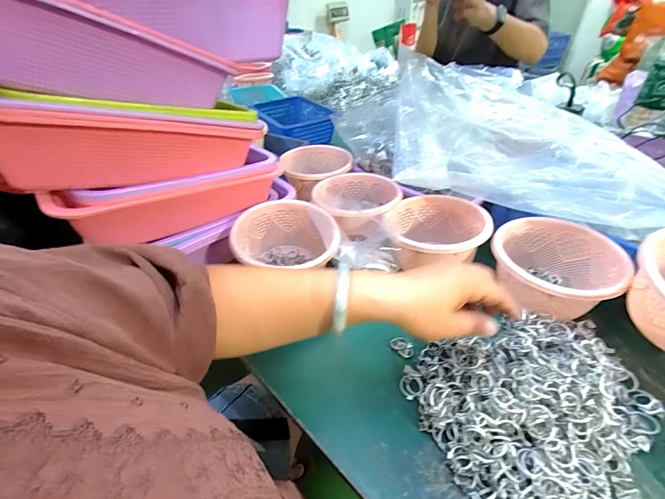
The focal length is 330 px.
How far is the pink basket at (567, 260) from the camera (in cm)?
43.0
